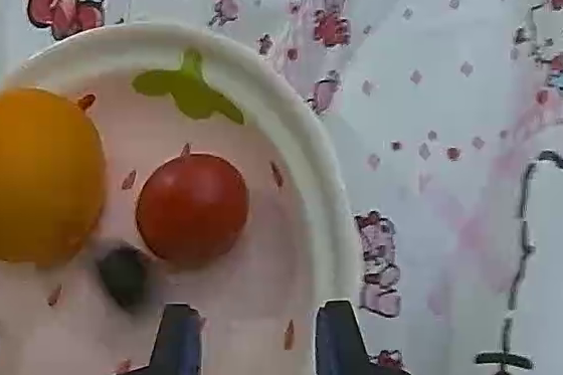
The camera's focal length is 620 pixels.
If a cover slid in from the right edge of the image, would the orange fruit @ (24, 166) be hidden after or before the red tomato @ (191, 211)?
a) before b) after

b

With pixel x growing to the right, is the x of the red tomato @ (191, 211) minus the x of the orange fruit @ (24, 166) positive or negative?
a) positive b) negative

a

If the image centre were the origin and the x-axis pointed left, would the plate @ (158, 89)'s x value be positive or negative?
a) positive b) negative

a

